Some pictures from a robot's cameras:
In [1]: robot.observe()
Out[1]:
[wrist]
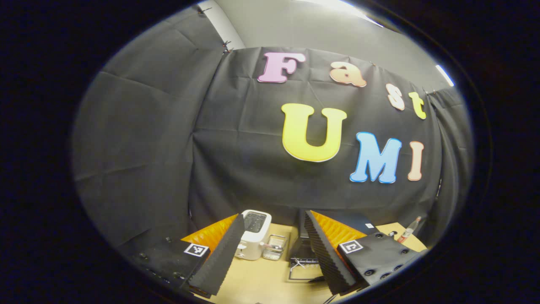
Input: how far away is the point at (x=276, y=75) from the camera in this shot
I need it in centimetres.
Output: 71.5 cm
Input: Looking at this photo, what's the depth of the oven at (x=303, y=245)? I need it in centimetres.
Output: 35.4 cm
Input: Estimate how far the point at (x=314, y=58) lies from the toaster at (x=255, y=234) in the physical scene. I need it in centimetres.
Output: 113.8 cm
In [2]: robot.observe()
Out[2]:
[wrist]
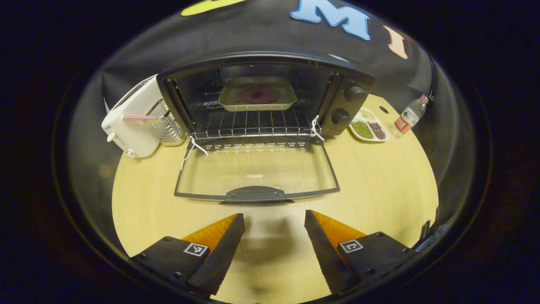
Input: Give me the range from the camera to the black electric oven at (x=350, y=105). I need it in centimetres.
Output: 19.4 cm
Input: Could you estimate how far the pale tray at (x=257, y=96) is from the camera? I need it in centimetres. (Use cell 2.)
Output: 26.7 cm
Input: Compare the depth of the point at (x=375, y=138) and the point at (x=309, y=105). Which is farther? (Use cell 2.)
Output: the point at (x=375, y=138)
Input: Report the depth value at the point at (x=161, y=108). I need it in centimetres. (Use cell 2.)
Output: 24.2 cm
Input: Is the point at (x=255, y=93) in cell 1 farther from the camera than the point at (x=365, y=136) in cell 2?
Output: yes
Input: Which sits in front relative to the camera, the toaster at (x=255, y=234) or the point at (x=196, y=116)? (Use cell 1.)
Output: the toaster at (x=255, y=234)
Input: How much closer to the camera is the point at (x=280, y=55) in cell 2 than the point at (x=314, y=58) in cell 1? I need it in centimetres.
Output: 53.6 cm
